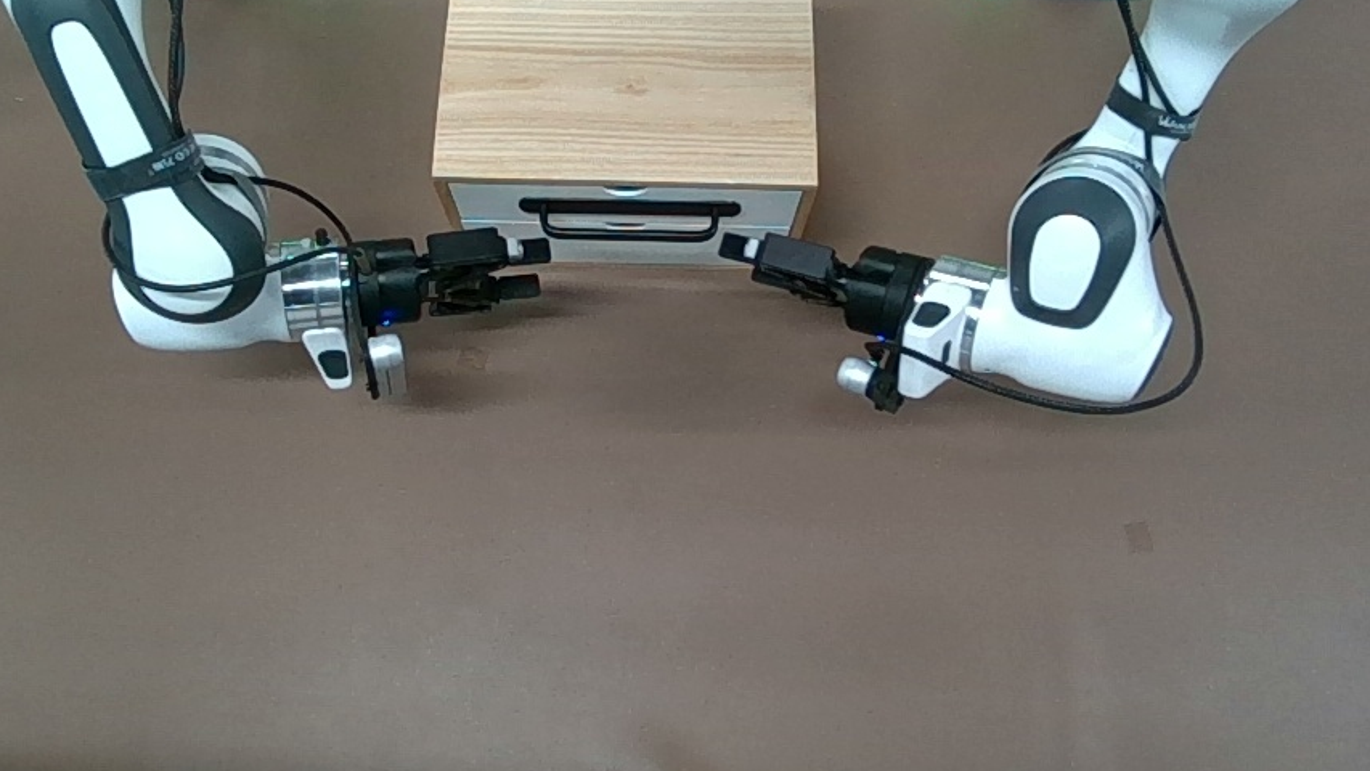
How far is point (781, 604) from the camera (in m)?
1.028
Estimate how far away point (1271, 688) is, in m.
1.003
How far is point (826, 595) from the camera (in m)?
1.031
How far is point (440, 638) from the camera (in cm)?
101.7
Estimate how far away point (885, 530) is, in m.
1.051
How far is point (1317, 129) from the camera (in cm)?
119.2
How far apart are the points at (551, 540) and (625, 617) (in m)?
0.105
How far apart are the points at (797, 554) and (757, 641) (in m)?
0.094
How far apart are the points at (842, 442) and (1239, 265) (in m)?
0.487
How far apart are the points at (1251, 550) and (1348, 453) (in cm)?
15.4
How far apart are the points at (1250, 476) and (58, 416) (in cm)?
122.8
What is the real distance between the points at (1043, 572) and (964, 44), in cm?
61.0
